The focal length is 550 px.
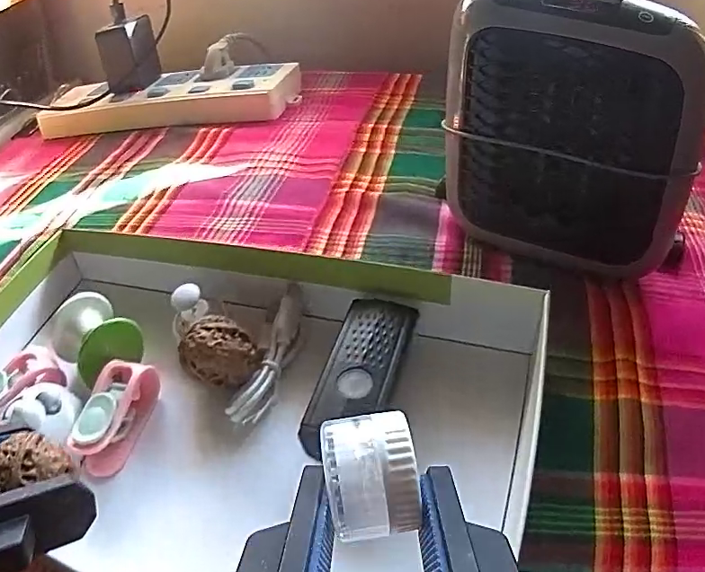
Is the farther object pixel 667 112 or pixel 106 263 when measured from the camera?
pixel 106 263

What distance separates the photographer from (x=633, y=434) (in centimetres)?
18.6

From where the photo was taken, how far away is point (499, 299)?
0.671 ft

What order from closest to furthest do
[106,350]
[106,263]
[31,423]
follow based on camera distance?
1. [31,423]
2. [106,350]
3. [106,263]

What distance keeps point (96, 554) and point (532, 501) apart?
0.508ft

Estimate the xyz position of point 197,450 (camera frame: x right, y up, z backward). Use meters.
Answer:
(-0.059, -0.061, -0.196)

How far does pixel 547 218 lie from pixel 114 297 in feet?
0.70

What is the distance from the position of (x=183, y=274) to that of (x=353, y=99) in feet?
0.85

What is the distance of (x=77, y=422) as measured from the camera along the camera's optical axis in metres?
0.18

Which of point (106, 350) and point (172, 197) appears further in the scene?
point (172, 197)

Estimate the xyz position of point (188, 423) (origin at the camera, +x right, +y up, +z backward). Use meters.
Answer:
(-0.065, -0.053, -0.206)

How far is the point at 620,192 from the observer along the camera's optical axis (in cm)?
21.4

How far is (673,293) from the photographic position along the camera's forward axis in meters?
0.24

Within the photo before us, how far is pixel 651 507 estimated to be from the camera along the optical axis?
16.2 cm

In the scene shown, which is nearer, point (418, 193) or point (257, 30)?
point (418, 193)

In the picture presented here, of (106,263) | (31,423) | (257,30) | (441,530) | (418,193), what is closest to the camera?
(441,530)

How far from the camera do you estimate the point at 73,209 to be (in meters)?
0.35

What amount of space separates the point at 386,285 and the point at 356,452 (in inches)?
4.65

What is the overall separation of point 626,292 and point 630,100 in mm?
98

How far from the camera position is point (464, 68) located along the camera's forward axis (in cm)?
22.3

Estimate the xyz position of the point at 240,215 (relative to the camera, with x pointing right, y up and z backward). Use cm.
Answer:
(-6.5, 4.1, -31.6)

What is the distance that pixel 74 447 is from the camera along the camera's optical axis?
0.572ft

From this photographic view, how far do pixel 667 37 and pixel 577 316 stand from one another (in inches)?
5.10
